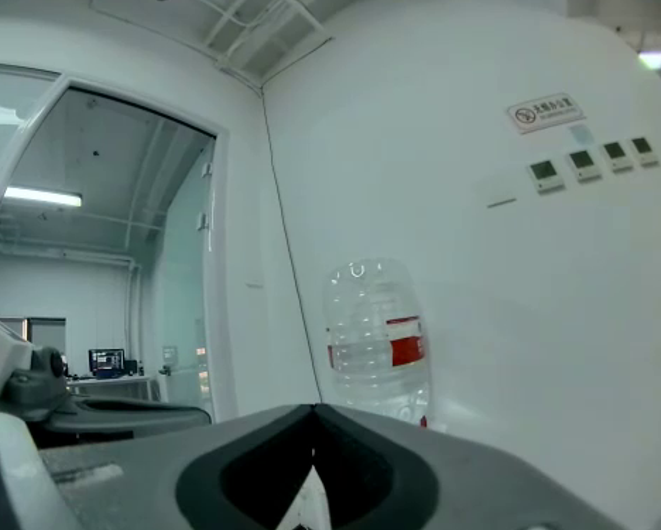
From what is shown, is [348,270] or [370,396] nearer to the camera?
[370,396]

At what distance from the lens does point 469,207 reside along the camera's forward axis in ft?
1.899

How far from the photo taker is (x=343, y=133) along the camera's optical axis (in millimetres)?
907

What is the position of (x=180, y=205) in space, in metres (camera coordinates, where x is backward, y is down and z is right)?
(-1.335, -0.463, -1.076)

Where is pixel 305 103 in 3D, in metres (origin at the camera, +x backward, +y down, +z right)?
(-1.125, -0.954, -0.130)

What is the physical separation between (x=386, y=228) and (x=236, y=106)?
57.05 inches

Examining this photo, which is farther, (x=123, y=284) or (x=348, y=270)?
(x=123, y=284)

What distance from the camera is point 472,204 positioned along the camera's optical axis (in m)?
0.575

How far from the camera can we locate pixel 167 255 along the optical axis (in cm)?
137.4

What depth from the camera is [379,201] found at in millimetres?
753

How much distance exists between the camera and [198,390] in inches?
30.95

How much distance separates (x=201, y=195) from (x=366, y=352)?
45.79 inches

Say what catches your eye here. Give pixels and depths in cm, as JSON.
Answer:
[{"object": "bottle", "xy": [379, 344], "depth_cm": 43.4}]

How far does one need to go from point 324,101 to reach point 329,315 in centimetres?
114.0

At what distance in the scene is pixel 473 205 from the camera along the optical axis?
1.877 ft

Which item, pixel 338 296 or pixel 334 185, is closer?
pixel 338 296

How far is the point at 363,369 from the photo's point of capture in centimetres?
43.2

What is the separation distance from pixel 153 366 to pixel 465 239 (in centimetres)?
397.6
